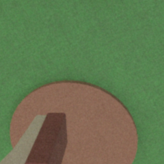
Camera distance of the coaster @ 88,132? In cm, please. about 24.2 cm
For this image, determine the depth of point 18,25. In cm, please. about 22.1 cm
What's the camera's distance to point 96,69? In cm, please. about 22.5 cm
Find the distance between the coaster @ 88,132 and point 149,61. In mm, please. about 69 mm
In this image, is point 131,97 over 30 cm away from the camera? no
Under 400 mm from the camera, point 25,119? yes
